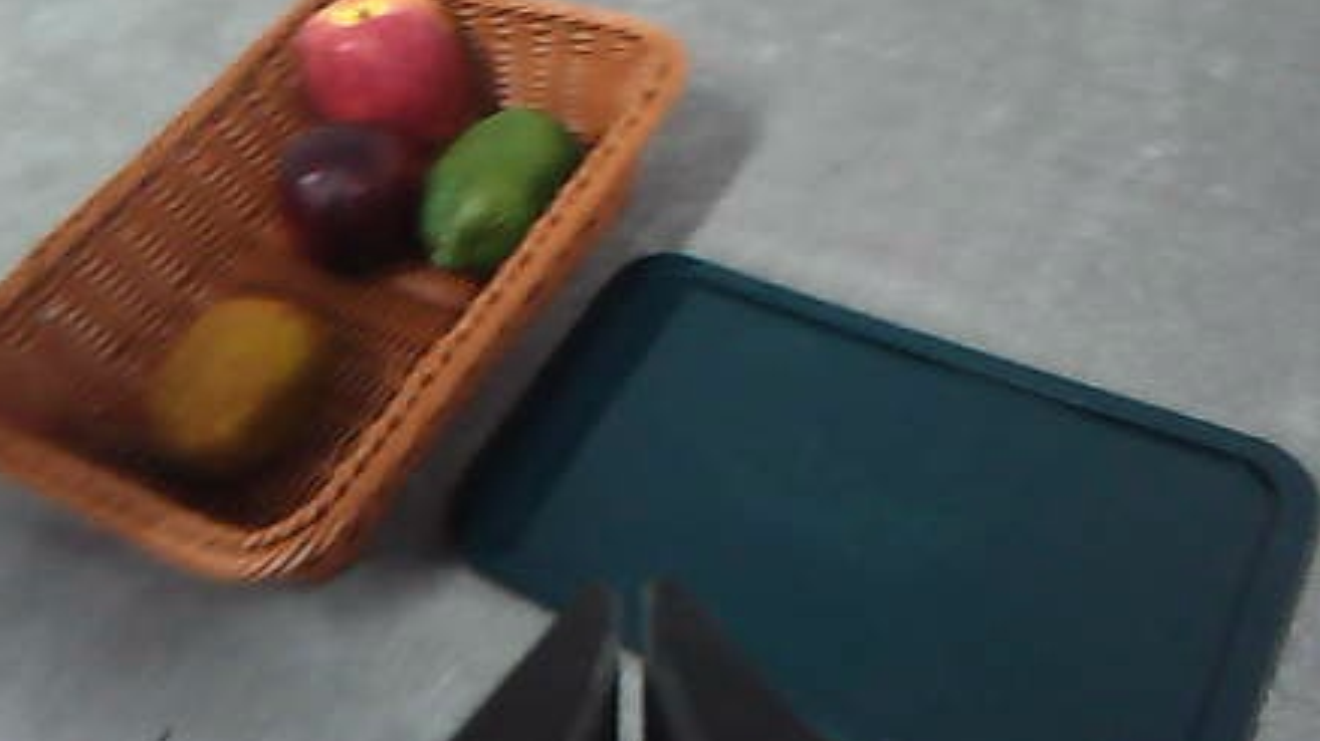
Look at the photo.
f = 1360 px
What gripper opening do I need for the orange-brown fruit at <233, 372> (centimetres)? 5.7 centimetres
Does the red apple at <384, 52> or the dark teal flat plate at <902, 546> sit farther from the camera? The red apple
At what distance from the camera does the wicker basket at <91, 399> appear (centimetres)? 54.1 centimetres
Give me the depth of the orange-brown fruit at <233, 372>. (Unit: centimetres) 48.2 centimetres
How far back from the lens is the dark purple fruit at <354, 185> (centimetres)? 53.3 centimetres
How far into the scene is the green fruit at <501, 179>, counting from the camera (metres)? 0.526 metres
